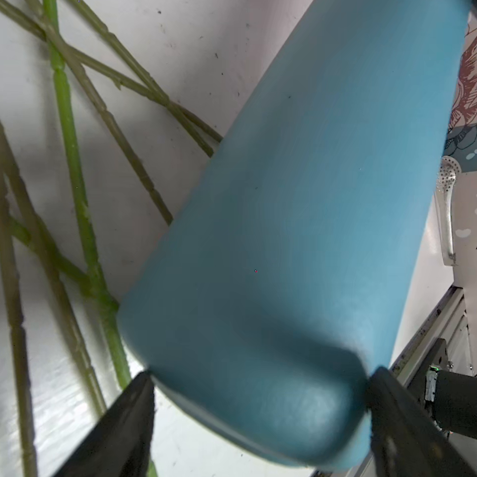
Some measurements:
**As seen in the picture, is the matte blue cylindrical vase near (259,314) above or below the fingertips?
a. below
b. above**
b.

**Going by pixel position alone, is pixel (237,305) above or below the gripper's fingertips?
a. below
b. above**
b.

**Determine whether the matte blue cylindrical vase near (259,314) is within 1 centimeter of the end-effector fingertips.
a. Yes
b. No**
b.

